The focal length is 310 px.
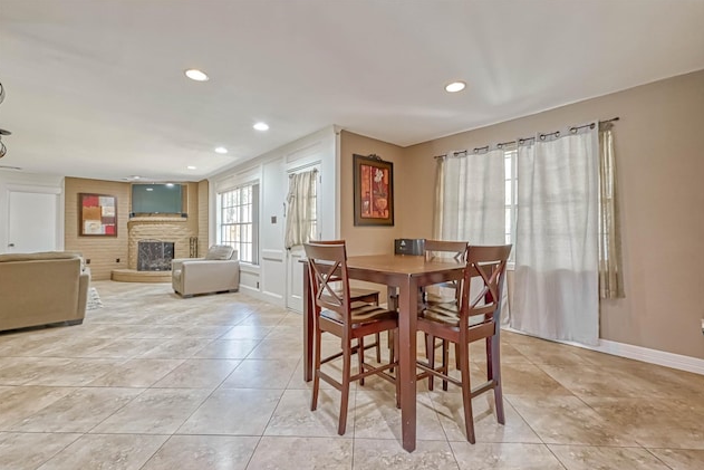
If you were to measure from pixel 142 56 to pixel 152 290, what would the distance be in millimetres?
4931

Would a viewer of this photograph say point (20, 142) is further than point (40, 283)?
Yes

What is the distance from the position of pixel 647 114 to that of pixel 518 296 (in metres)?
1.93

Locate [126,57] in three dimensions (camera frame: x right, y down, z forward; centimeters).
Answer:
(-160, -126, 219)

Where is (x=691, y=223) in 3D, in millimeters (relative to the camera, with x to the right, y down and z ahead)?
(2640, -86, 2424)

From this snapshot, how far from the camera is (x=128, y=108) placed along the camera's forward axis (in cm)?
309

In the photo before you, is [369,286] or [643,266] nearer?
[643,266]

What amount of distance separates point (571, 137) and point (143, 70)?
374 cm

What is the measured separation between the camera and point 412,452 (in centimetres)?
150

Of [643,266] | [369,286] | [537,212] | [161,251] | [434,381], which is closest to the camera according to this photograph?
[434,381]

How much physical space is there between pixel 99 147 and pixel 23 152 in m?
1.42

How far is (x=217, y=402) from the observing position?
6.37 feet

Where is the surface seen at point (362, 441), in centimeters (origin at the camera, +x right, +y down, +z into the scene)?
(5, 105, 158)

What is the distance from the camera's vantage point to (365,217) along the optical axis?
405cm

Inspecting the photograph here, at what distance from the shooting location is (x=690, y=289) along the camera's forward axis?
2.43m

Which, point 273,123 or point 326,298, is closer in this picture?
point 326,298

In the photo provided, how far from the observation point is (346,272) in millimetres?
1655

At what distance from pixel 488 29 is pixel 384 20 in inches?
25.6

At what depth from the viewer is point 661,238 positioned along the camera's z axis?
8.36ft

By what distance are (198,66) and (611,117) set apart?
11.5ft

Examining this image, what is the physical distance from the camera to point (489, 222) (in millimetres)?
3538

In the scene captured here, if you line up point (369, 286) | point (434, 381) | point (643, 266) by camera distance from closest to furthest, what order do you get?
point (434, 381) → point (643, 266) → point (369, 286)

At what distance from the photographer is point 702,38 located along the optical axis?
2.02m
